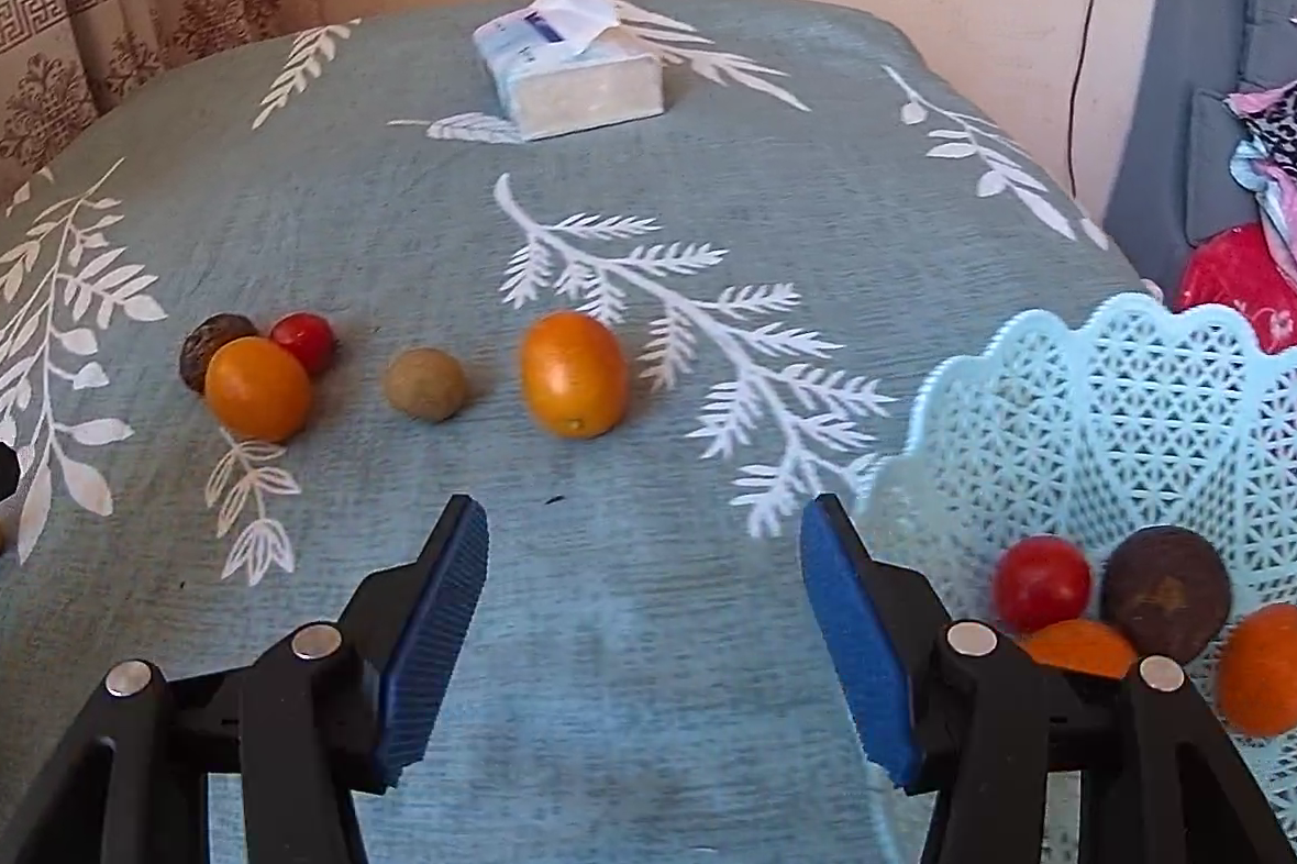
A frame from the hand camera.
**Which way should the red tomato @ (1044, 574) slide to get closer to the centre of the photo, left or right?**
left

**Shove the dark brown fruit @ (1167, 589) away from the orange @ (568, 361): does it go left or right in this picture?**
right

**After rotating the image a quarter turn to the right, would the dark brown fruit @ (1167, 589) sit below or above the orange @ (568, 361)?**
below

